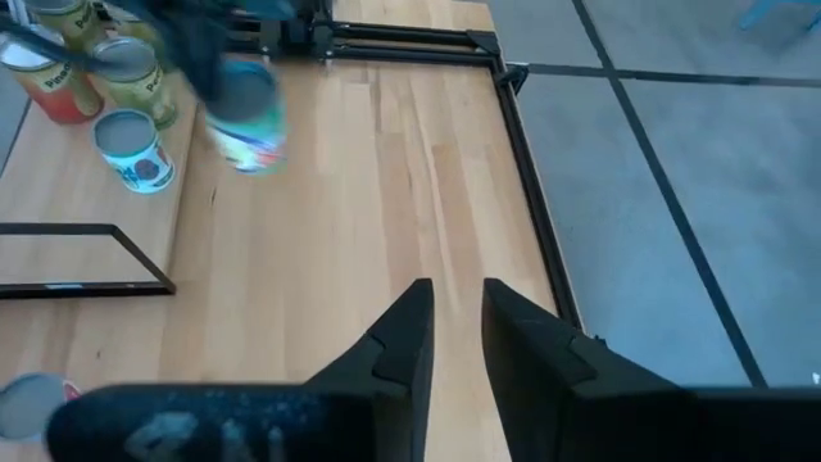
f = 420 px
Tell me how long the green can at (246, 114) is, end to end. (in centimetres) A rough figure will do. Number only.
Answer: 9
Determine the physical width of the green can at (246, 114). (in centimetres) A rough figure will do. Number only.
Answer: 6
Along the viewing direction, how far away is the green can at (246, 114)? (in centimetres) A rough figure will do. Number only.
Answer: 33
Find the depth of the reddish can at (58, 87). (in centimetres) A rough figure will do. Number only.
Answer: 49
